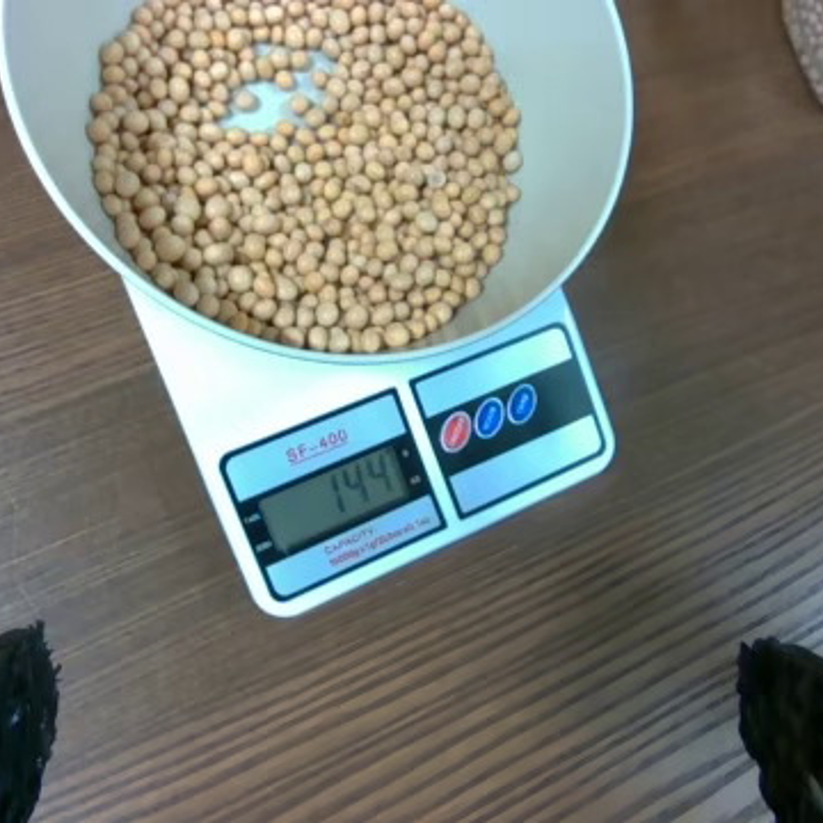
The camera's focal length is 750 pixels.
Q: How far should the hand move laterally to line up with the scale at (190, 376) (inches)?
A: Left 3.0 inches.
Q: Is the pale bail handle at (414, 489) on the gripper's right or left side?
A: No pale bail handle in this image.
